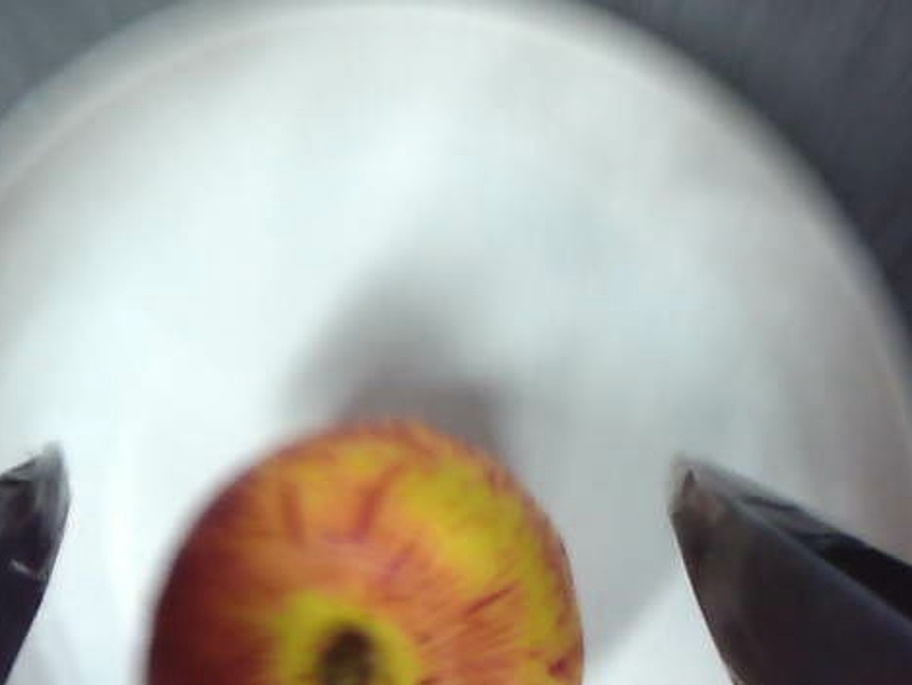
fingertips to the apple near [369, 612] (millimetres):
23
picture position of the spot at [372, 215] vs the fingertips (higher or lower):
higher
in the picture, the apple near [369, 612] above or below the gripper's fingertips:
below
